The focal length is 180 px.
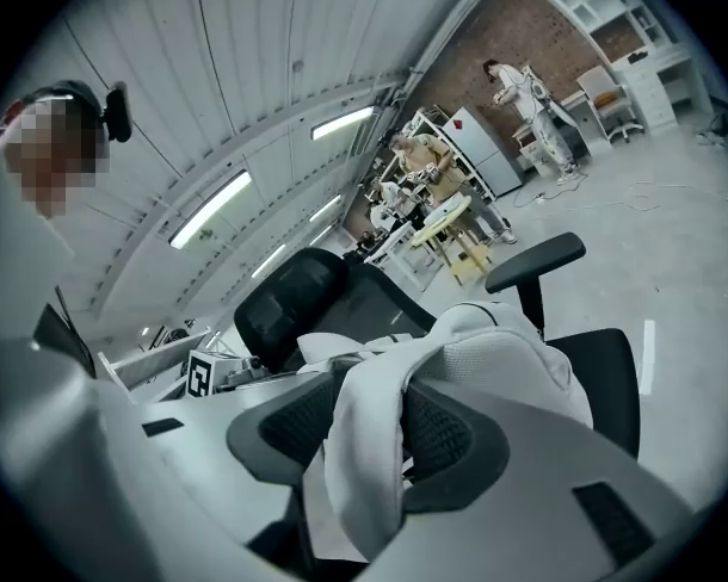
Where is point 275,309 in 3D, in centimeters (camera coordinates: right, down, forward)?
(-23.6, 5.0, 45.0)

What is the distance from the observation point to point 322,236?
4.836m

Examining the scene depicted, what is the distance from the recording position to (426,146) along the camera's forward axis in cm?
134.1

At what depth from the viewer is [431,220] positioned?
137.7 cm

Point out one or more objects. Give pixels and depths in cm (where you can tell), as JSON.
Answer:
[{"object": "armrest", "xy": [535, 260], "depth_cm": 30.5}, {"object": "seat", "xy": [605, 371]}, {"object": "bag", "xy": [499, 359]}]

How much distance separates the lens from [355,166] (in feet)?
14.132

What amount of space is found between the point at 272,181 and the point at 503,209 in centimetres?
382.4

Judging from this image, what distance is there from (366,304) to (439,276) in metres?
2.045

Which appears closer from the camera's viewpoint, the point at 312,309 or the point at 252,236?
the point at 312,309

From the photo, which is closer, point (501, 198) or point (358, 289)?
point (358, 289)

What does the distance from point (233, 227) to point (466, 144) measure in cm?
426.9

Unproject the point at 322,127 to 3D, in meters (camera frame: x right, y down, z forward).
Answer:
(-0.569, -2.214, 1.889)

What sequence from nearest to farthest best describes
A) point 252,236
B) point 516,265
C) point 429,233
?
point 516,265
point 429,233
point 252,236

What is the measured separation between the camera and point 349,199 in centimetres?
480.5

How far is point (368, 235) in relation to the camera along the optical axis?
177.35 inches

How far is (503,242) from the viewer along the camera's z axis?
5.475 ft

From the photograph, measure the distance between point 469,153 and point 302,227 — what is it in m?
4.212

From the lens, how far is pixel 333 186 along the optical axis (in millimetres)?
4599
